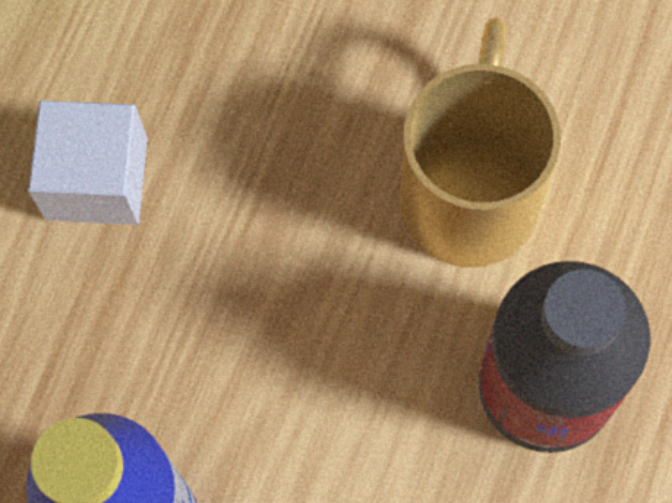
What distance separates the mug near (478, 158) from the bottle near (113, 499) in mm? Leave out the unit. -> 271
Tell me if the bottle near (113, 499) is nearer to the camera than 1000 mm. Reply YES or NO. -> YES
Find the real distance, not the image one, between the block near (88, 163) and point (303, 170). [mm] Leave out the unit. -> 105
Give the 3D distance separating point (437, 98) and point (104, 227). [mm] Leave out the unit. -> 172
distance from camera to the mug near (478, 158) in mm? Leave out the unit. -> 754
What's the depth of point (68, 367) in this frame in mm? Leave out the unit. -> 732
